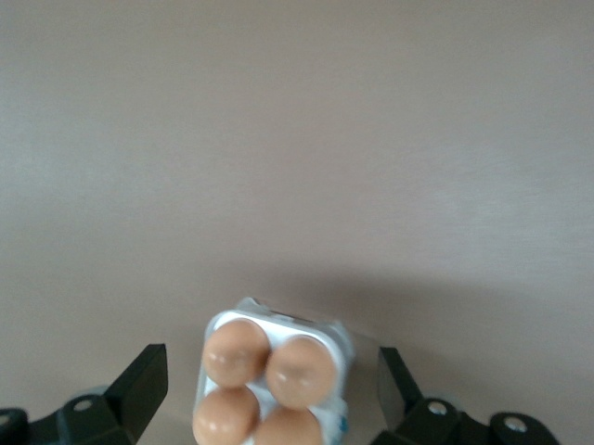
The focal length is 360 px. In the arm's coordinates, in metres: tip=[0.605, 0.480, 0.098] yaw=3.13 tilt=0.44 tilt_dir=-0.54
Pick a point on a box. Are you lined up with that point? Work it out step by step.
Box: pixel (271, 375)
Spot straight below the gripper: (316, 330)
Gap right in the image ≈ -0.017 m
Gap up in the image ≈ -0.020 m
Image right, in the arm's axes = (cos(yaw), sin(yaw)) = (cos(3.13), sin(3.13)) = (-1.000, 0.012)
Image up, in the arm's axes = (-sin(yaw), cos(yaw)) = (-0.012, -1.000)
Move = gap right × image right + gap up × image up = -0.017 × (-1.000, 0.012) + (-0.020) × (-0.012, -1.000) = (0.017, 0.020) m
Target = tip + move = (0.605, 0.480) + (0.017, 0.020) = (0.622, 0.500) m
Length of the move = √(0.017² + 0.020²) = 0.026 m
Lined up (within 0.02 m)? 0.026 ≥ 0.02, so no
